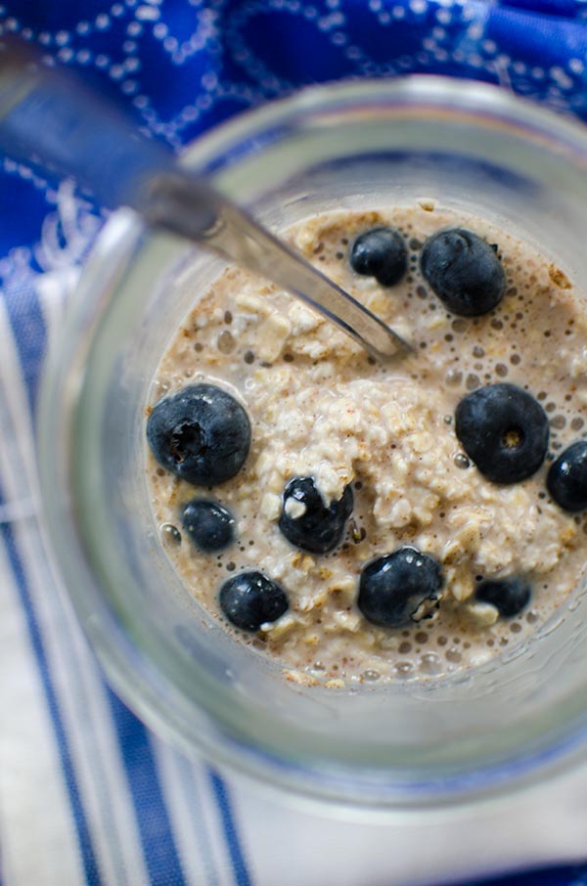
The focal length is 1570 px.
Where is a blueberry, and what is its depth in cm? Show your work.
Pixel: (200, 434)
Endpoints: (153, 411), (246, 458)
Size in pixels = √((246 − 153)² + (458 − 411)²) = 104 px
Real size ≈ 1.6 cm
Distance from the camera = focal length × real size ÷ size in pixels = 1570 × 1.6 ÷ 104 = 24.2 cm
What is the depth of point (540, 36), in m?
0.30
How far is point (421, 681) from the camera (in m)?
0.25
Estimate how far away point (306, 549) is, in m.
0.24
